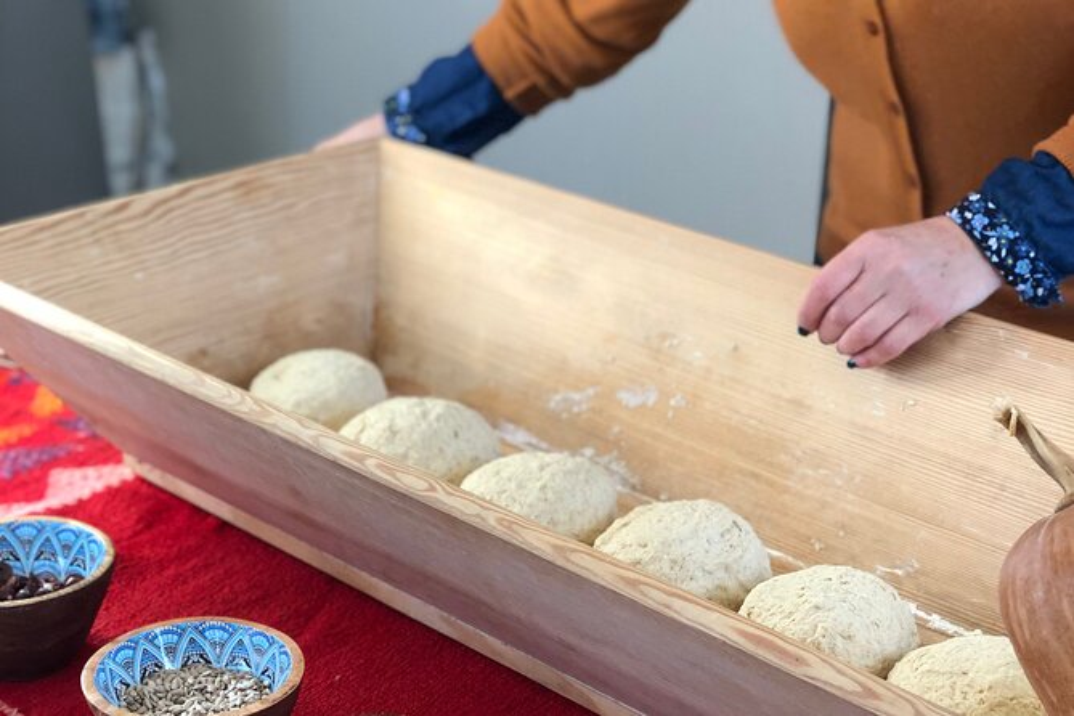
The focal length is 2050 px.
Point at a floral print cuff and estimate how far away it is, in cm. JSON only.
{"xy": [1007, 251], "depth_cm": 135.2}
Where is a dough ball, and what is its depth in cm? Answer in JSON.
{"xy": [691, 548], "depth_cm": 134.2}
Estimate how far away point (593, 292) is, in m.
1.640
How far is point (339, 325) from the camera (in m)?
1.783
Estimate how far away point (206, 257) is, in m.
1.669
